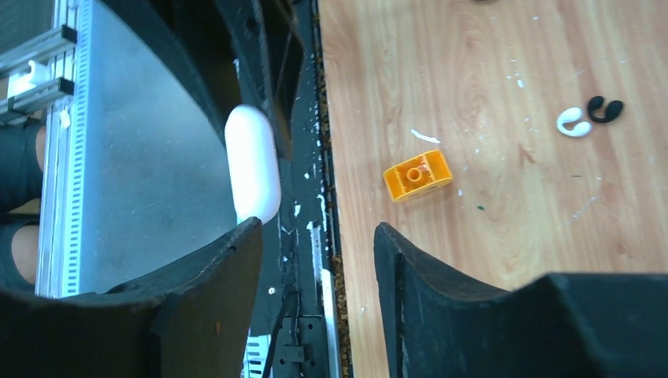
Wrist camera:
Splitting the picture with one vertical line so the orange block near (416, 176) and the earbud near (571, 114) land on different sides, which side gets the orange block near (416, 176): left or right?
Left.
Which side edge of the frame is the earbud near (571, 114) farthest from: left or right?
Left.
